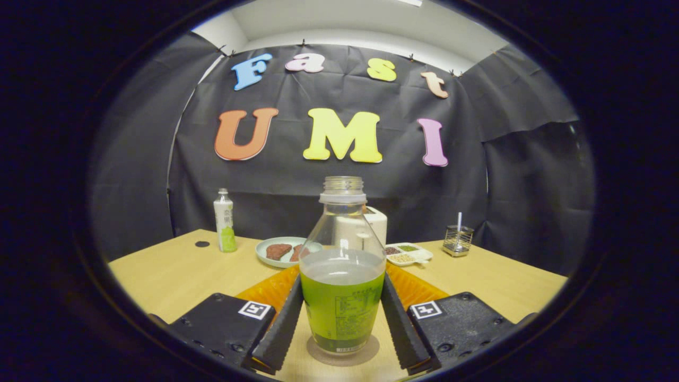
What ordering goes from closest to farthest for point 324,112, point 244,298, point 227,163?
point 244,298 < point 227,163 < point 324,112

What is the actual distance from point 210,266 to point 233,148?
58.2 cm

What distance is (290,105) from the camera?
67.6cm

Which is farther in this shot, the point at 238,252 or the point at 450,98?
the point at 450,98

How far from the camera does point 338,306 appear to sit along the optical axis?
8.8 centimetres

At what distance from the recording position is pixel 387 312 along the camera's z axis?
84mm

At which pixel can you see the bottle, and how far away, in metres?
(342,276), 0.091 metres

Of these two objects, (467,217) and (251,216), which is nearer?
(251,216)

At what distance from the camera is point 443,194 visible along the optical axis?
0.76m

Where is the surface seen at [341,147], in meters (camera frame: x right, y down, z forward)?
(-0.011, -0.233, 0.710)

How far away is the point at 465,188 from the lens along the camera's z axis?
2.522 ft

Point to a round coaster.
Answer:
(366, 354)

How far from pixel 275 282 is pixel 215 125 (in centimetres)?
90.4

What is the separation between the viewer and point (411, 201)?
29.08 inches

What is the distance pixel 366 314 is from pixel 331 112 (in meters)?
0.82

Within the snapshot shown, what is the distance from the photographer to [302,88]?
686 mm

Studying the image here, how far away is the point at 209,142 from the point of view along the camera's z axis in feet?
1.94

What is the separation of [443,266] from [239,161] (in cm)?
87.8

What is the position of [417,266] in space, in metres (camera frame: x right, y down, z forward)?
(0.204, 0.231, 0.406)

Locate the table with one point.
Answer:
[170,276]
